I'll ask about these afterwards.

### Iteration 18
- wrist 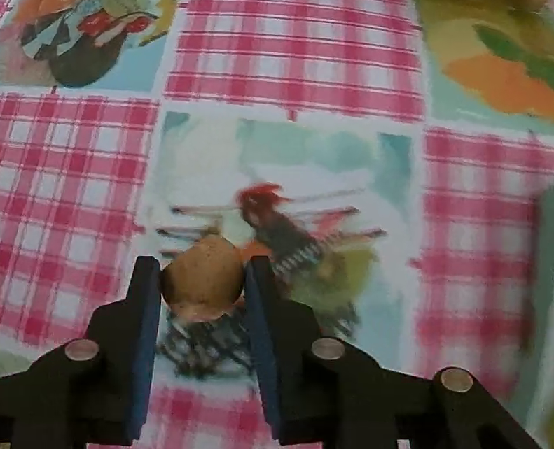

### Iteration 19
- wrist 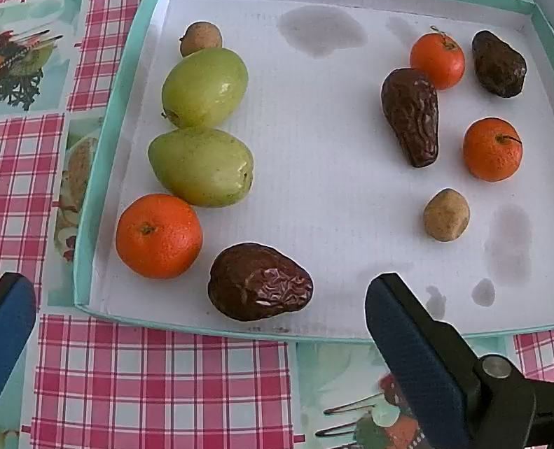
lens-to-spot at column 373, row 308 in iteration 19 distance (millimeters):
113
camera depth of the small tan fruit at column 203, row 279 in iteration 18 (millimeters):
124
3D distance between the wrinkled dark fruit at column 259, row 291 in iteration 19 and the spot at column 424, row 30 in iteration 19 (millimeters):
226
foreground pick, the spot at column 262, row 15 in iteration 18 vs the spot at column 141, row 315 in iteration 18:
spot at column 141, row 315 in iteration 18
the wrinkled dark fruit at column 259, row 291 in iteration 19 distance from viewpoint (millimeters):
182
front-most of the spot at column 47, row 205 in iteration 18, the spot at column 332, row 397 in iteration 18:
spot at column 332, row 397 in iteration 18
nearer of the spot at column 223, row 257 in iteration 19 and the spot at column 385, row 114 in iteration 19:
spot at column 223, row 257 in iteration 19
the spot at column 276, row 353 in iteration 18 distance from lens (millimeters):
87
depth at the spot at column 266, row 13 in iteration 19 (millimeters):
274
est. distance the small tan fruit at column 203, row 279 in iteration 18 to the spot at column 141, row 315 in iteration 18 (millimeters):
32
